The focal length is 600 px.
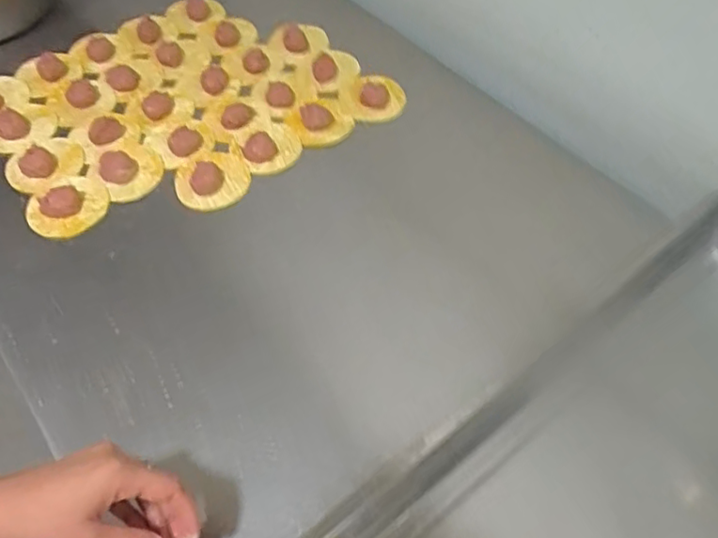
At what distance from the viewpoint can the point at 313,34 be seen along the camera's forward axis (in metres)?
0.803

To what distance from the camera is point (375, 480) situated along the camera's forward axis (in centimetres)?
43.4

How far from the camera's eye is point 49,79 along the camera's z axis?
76.7 cm

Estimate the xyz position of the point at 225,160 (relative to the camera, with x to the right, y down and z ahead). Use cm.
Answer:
(-15.4, -12.5, 69.4)

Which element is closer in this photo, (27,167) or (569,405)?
(569,405)

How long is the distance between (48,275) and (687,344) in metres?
0.648

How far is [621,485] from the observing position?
0.498 meters

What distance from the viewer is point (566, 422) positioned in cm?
50.9

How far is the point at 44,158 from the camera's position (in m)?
0.687

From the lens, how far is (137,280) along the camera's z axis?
677mm

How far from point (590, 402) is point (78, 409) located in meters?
0.442

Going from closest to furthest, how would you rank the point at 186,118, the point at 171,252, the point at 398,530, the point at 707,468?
the point at 398,530
the point at 707,468
the point at 171,252
the point at 186,118

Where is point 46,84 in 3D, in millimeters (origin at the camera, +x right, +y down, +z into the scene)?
(-397, -235, 764)

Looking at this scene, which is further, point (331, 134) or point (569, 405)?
point (331, 134)

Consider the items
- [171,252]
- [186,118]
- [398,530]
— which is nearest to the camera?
[398,530]

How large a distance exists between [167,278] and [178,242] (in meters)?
0.047

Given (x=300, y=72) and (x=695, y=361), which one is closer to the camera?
(x=695, y=361)

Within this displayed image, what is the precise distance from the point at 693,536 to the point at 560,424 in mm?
130

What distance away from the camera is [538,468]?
494 mm

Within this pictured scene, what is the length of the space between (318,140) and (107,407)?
0.365 m

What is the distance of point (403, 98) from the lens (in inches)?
28.74

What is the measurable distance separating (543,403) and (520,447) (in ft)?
0.138

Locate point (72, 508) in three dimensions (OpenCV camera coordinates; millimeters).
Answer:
(-171, 143, 359)
